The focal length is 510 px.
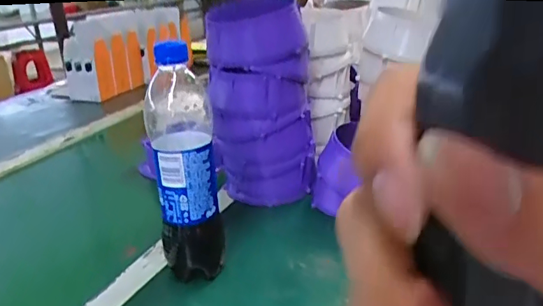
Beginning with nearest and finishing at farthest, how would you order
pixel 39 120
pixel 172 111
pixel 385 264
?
pixel 385 264
pixel 172 111
pixel 39 120

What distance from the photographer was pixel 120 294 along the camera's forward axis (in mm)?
489

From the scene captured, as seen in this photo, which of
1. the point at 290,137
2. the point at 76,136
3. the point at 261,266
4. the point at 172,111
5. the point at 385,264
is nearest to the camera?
the point at 385,264

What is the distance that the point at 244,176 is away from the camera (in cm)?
63.0

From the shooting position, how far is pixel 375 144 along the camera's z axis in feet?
0.363

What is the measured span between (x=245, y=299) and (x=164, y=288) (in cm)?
7.8

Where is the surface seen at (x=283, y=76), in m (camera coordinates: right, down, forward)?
(0.012, -0.079, 0.528)

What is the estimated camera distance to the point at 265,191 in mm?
640

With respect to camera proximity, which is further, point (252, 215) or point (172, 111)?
point (172, 111)

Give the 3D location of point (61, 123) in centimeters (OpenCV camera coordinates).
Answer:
(-42.9, -5.9, 104.1)

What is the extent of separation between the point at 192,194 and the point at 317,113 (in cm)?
28.2

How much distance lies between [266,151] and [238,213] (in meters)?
0.080

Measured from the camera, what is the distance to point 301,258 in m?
0.520

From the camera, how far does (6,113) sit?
1112 millimetres

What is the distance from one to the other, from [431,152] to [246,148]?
51.0 cm

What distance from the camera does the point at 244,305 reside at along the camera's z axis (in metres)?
0.482

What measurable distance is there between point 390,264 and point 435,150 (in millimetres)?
29

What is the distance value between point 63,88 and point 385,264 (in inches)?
46.01

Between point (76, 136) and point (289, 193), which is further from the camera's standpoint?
point (76, 136)

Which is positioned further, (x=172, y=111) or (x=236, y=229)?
(x=172, y=111)

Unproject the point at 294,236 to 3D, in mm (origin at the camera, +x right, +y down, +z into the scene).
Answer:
(24, 89, 545)

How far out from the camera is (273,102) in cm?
56.6

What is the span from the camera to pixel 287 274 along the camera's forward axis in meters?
0.509
